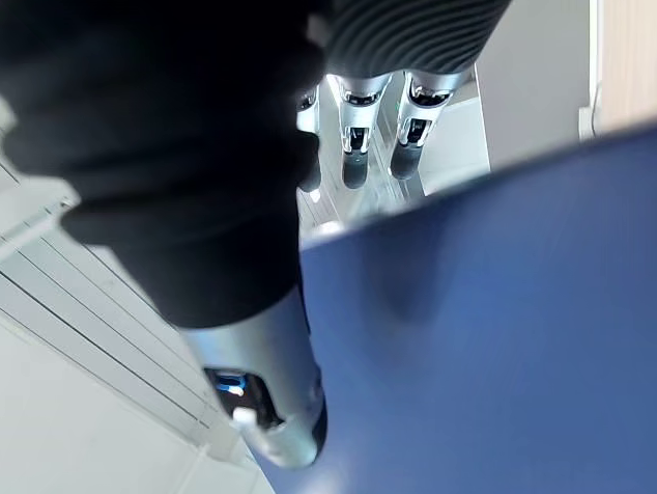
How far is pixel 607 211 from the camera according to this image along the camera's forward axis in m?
0.109

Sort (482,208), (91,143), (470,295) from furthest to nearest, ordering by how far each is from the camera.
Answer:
1. (470,295)
2. (482,208)
3. (91,143)

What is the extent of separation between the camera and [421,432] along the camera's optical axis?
0.155 m

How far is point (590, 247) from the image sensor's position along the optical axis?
0.114 metres

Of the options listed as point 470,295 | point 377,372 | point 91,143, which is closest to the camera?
point 91,143

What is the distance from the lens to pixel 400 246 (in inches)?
5.13

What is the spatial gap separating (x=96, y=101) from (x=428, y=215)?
0.106m

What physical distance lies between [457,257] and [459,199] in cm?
2.3

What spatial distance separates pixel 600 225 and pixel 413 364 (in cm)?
12.5

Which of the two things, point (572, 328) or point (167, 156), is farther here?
point (572, 328)

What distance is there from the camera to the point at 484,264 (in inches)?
4.90

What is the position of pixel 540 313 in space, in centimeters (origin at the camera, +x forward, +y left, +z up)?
(12.4, -8.2, -2.6)

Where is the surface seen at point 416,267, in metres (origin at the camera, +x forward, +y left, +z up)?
(0.131, -0.036, -0.008)

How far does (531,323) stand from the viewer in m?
0.161

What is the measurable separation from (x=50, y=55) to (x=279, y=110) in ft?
0.155

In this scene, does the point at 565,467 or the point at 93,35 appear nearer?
the point at 93,35

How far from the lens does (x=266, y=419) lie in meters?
0.100

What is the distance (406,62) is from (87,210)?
0.103 metres

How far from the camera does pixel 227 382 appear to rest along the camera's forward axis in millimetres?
99

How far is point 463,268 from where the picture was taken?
0.417 ft

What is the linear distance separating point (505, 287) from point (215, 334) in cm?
12.1

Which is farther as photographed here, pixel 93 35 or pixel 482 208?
pixel 482 208

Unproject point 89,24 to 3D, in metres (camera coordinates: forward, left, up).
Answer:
(0.063, 0.049, 0.045)
